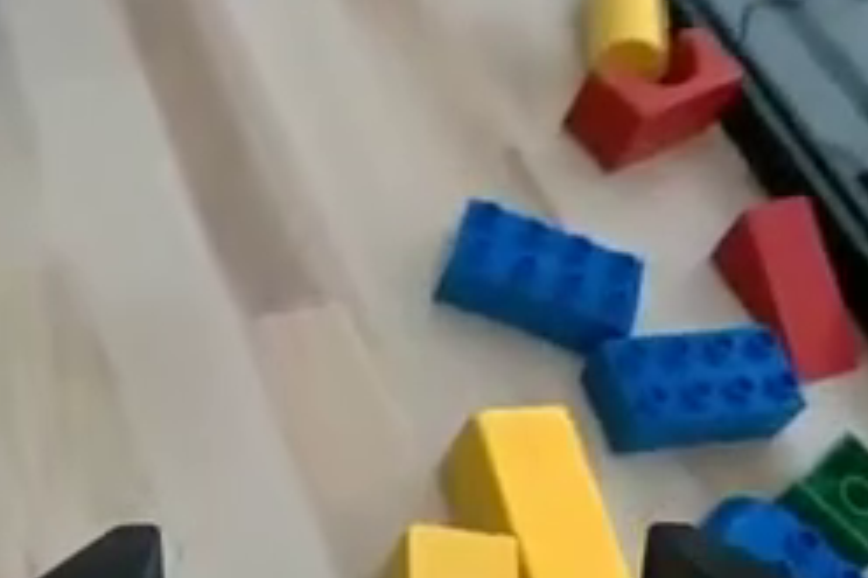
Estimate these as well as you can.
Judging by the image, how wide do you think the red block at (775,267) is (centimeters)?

About 3.5 cm.

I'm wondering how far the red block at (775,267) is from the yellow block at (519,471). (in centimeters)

About 14.9 cm.

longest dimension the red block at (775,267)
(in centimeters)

About 6.4 cm.

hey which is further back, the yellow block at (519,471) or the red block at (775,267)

The red block.

